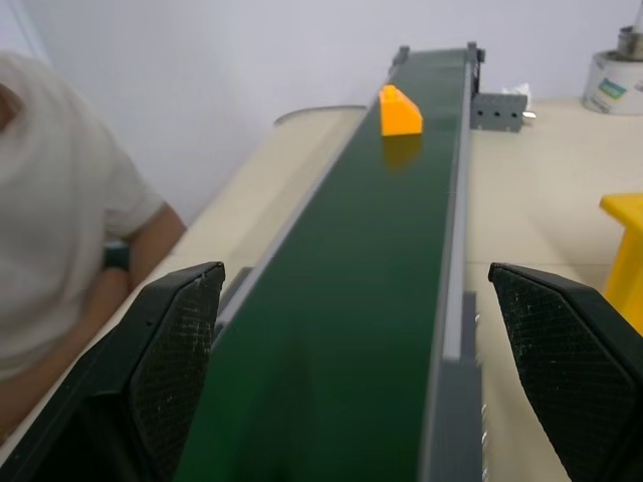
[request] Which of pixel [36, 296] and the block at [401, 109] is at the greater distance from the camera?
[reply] pixel [36, 296]
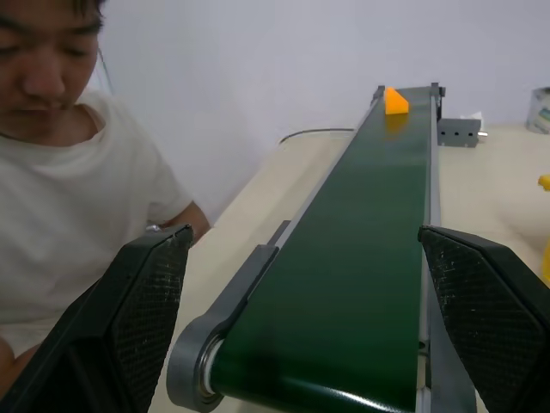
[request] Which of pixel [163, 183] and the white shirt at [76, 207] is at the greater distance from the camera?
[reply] pixel [163, 183]
